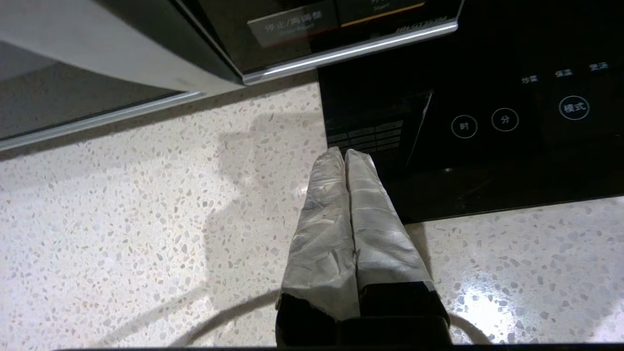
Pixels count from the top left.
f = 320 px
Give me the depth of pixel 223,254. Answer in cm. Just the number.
18
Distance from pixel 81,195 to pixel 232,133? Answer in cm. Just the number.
11
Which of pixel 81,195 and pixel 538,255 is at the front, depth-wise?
pixel 538,255
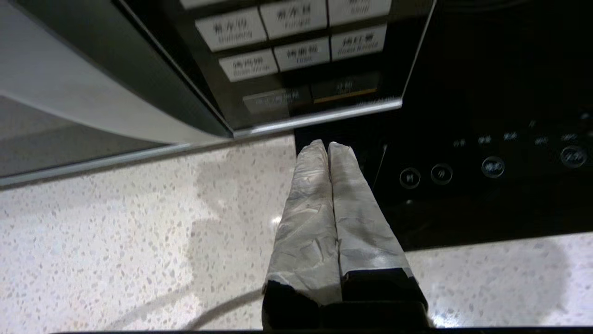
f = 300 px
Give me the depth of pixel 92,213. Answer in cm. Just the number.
23
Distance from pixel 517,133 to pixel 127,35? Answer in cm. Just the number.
22
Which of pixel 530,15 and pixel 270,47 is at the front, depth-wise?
pixel 270,47
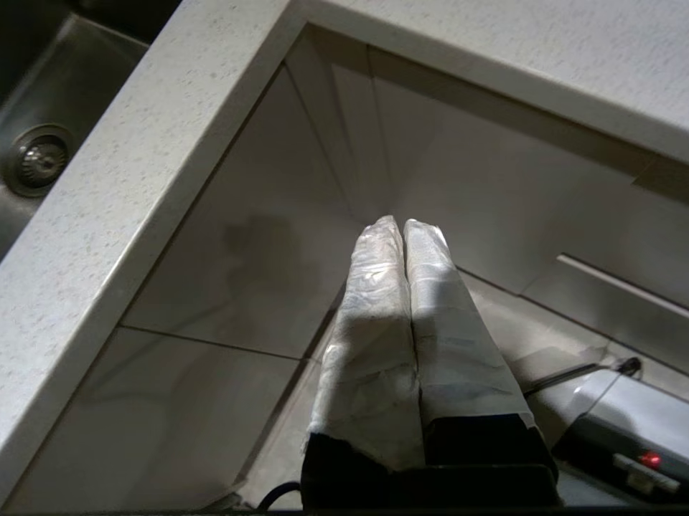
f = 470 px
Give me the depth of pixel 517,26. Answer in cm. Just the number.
38
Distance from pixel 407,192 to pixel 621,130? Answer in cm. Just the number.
43
